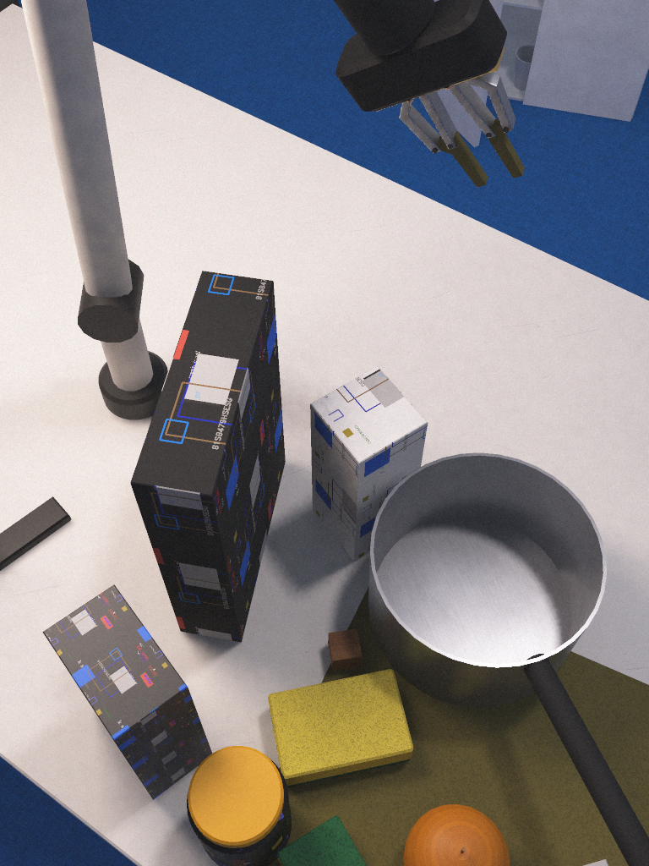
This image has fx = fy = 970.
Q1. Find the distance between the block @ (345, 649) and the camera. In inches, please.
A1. 34.3

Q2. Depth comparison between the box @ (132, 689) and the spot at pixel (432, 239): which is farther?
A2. spot at pixel (432, 239)

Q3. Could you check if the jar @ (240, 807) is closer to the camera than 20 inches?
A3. nope

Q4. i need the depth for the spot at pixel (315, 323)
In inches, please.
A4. 43.7

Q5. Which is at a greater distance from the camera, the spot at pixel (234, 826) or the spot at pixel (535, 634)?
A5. spot at pixel (535, 634)

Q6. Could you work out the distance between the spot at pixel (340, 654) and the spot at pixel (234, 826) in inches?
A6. 7.9

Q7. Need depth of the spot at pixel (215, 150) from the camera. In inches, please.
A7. 49.8

